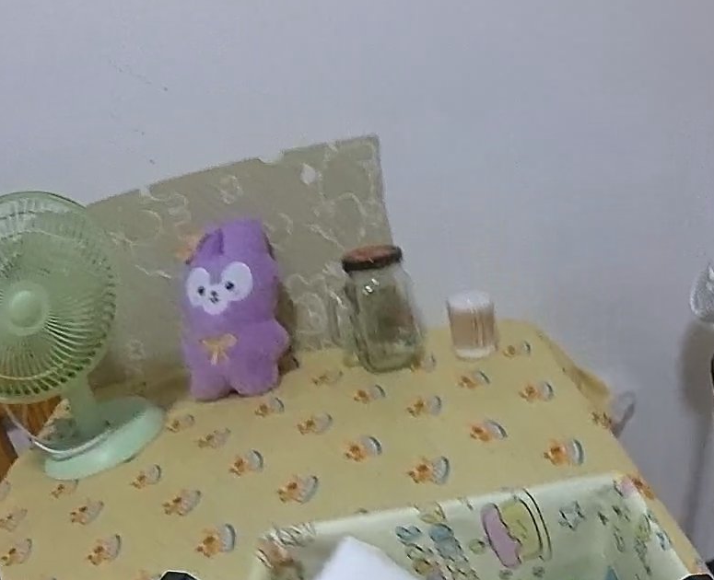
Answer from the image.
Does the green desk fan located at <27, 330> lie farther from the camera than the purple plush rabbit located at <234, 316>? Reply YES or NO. NO
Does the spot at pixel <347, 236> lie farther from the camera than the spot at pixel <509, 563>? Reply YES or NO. YES
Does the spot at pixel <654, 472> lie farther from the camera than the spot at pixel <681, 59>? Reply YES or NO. YES
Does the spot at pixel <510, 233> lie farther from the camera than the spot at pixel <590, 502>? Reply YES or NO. YES
